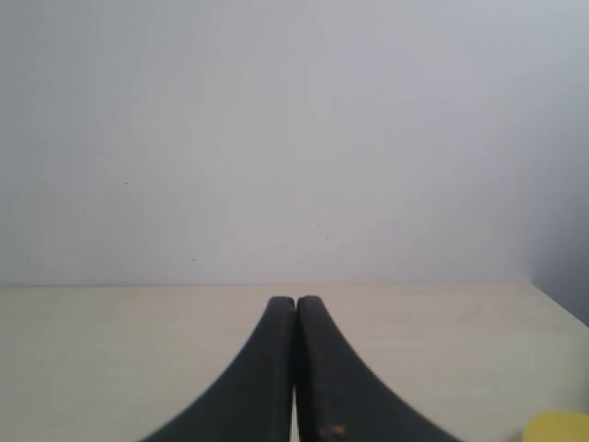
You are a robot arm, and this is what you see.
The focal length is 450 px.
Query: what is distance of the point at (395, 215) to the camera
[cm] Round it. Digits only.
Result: 71
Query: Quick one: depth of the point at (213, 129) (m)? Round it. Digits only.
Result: 0.66
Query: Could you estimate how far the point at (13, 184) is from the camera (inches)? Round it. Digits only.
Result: 27
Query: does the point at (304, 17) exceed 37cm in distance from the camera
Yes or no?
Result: Yes.
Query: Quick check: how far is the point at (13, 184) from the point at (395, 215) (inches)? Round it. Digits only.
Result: 23
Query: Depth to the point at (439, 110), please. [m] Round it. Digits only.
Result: 0.66
